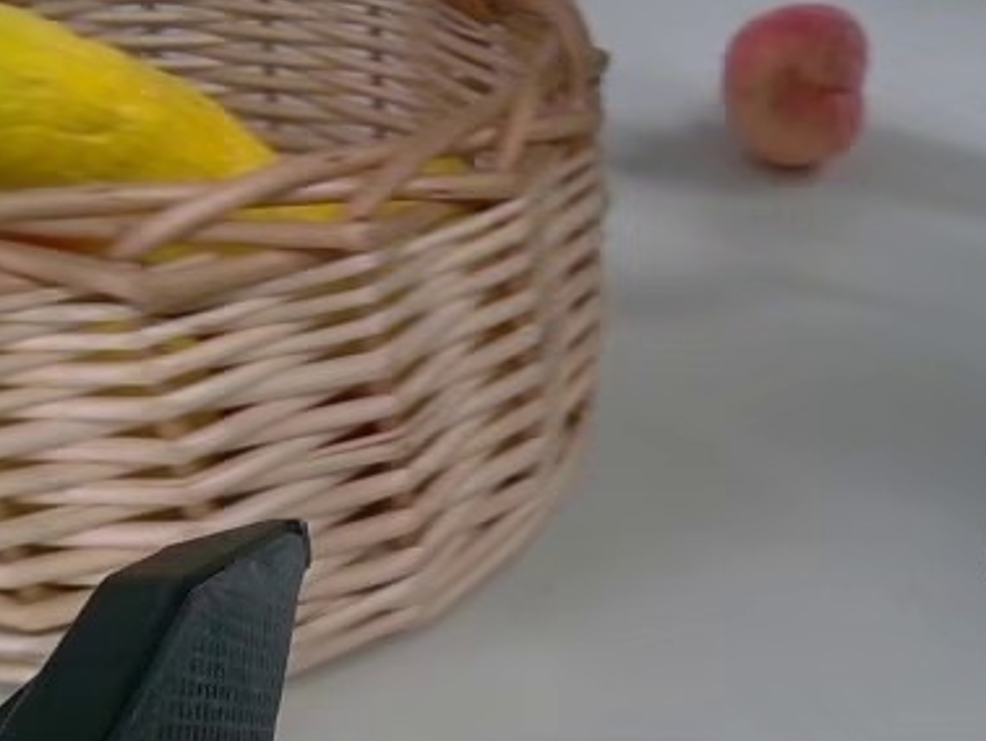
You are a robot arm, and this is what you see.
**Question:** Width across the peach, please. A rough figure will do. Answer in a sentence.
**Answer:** I'd put it at 5cm.

